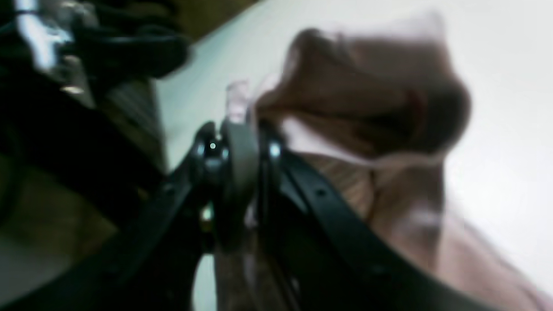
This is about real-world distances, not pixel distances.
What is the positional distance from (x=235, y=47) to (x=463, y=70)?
29.2 cm

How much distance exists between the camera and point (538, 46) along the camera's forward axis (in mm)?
293

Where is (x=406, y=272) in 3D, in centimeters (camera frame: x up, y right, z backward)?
(-2.2, 2.4, -6.0)

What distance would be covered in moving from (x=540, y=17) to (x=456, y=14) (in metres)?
0.069

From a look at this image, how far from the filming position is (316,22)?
0.422m

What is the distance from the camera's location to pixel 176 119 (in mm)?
424

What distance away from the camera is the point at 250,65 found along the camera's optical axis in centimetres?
42.8

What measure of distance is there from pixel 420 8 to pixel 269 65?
7.19 inches

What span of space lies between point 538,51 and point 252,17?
1.159 ft

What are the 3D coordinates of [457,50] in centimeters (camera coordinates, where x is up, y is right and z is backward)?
(10.2, 17.4, -32.4)

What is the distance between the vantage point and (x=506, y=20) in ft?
1.049

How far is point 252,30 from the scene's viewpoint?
0.470m

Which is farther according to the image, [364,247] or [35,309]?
[364,247]

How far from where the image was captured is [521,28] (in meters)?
0.309

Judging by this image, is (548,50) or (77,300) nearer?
(77,300)

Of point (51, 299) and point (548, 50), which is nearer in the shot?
point (51, 299)

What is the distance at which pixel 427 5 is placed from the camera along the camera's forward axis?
36.9cm

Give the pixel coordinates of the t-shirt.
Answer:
[382,105]
